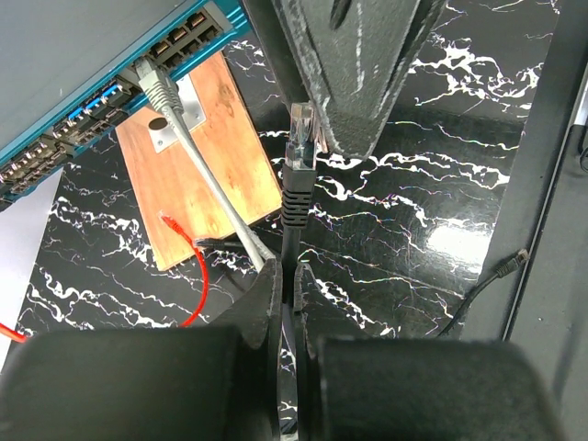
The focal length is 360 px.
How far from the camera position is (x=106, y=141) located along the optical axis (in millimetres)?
621

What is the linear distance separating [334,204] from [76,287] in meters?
0.472

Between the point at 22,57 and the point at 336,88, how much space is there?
0.798 feet

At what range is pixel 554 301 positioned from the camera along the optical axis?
14.41 inches

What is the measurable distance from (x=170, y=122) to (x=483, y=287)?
360 mm

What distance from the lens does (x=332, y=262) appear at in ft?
1.496

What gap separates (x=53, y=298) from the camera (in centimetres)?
62.9

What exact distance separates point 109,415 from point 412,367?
0.089 ft

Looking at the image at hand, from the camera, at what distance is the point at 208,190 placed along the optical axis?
1.700 ft

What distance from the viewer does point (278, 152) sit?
19.65 inches

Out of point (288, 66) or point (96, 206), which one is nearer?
point (288, 66)

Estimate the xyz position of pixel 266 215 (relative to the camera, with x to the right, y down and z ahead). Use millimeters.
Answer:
(-39, -12, 494)

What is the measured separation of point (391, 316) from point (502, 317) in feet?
0.383

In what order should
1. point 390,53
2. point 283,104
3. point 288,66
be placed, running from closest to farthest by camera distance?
point 390,53, point 288,66, point 283,104

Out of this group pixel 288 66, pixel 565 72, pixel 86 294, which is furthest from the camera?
pixel 86 294

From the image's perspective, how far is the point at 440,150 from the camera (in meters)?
0.423

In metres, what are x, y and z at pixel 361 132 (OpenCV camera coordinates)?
(0.019, -0.026, 0.101)

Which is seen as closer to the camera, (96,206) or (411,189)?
(411,189)

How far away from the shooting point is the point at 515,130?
0.397m

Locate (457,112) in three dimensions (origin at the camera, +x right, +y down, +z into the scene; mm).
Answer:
(191, -132, 421)

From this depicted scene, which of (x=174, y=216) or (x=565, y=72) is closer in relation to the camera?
(x=565, y=72)

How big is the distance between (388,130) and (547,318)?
0.888ft

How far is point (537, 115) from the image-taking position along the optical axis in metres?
0.393
